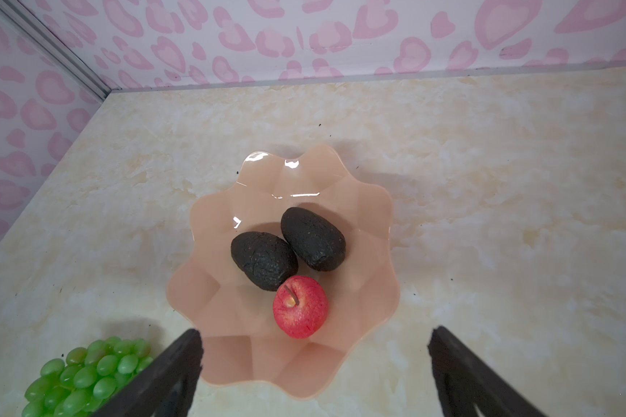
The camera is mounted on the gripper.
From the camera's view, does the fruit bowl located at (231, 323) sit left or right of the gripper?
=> left
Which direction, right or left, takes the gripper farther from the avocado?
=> right
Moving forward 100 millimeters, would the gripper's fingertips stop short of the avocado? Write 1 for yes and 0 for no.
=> 1
